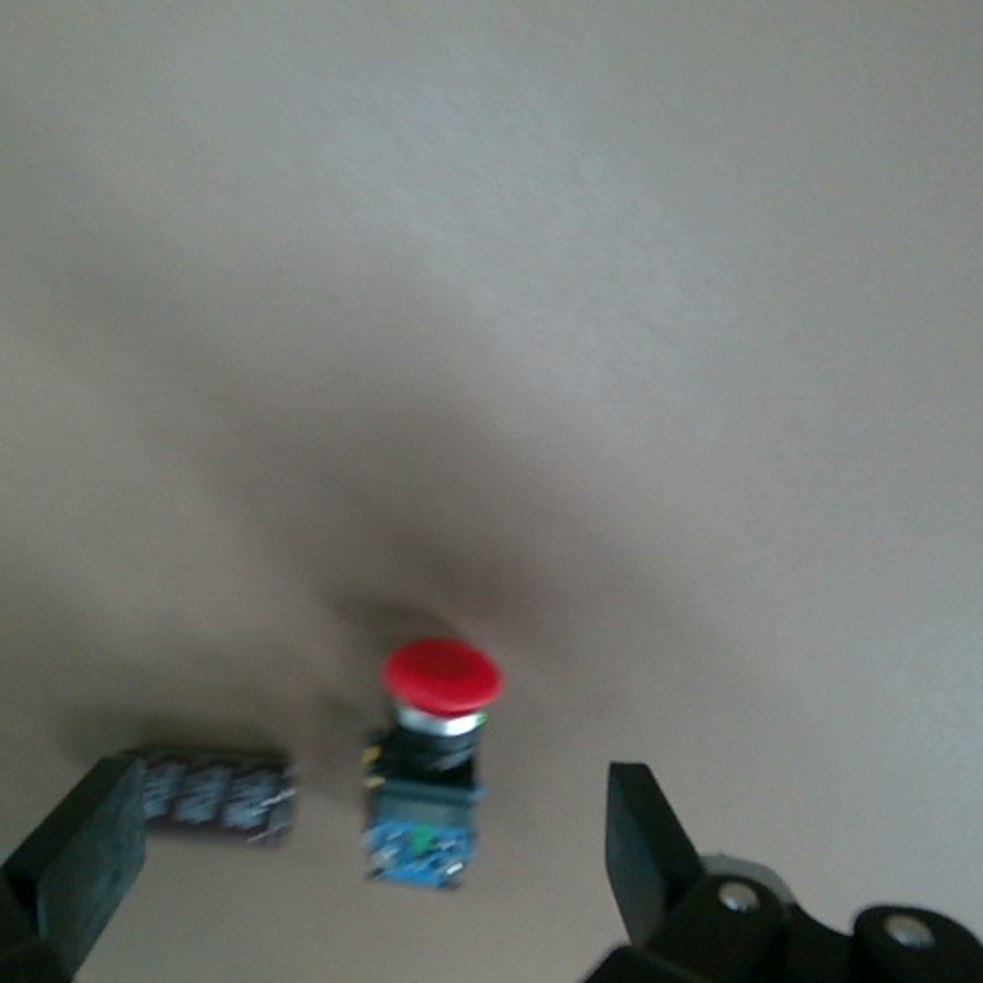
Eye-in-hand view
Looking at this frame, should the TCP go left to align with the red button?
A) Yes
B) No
B)
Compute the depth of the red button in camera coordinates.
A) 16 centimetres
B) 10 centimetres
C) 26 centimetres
C)
